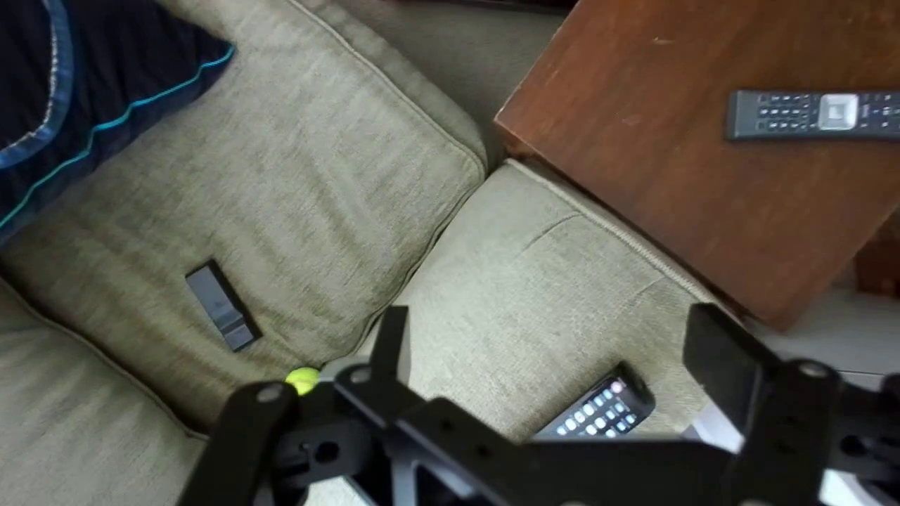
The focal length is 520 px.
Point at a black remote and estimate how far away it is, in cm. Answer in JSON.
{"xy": [770, 114], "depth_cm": 51.4}
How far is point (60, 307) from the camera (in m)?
0.739
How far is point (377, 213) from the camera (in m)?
0.716
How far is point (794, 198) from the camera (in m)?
0.538
